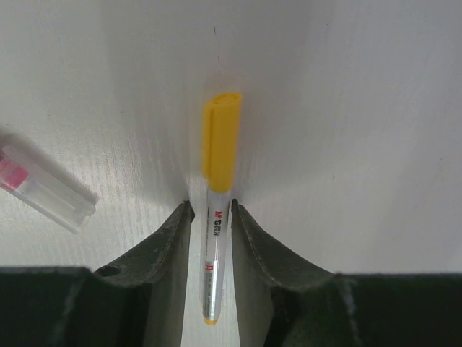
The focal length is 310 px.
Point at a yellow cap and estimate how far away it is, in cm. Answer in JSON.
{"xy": [223, 108], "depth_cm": 12.1}
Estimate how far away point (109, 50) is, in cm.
11.2
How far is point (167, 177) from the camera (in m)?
0.142
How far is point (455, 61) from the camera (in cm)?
13.6
